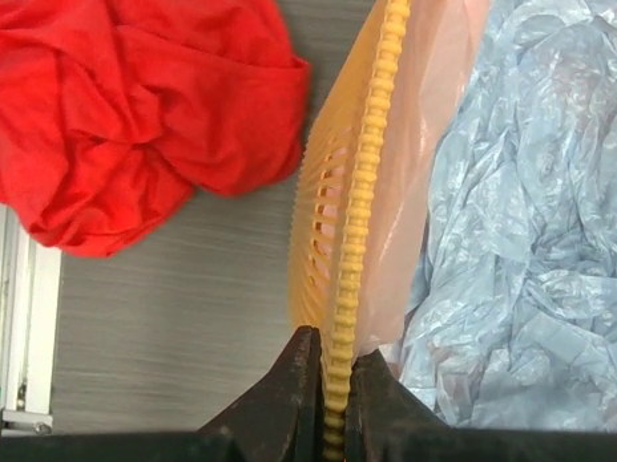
Operator: Tell me how far into the scene the point at (483, 80) sits, measured from the camera. No need to be exact.
Robot: About 9 inches
Operator: does the point at (322, 84) sit further than 40 inches away from the lens
Robot: Nope
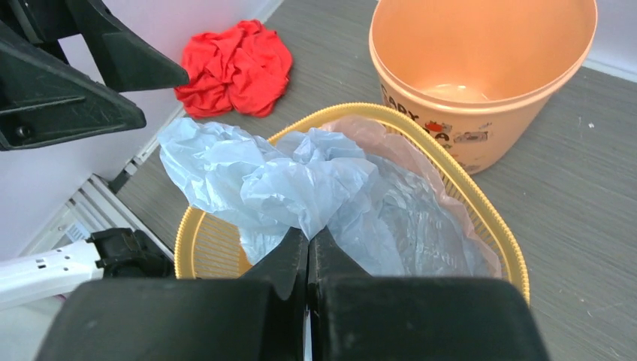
Operator: Tell me how far into the scene the point at (459, 109) sits, measured from the camera. No need to be exact.
Robot: About 13 inches
Operator: does the point at (352, 266) sit further than 8 inches away from the lens
Robot: Nope
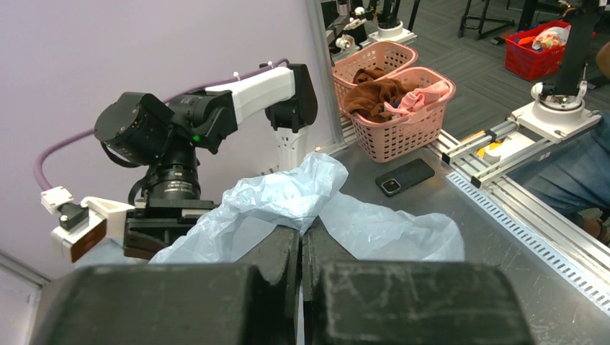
Operator: Tell me how far into the scene the point at (405, 38) sits, measured from the camera. No need to be exact.
Robot: About 55 inches
Operator: does the point at (507, 18) sit further than 50 inches away from the lens
Robot: Yep
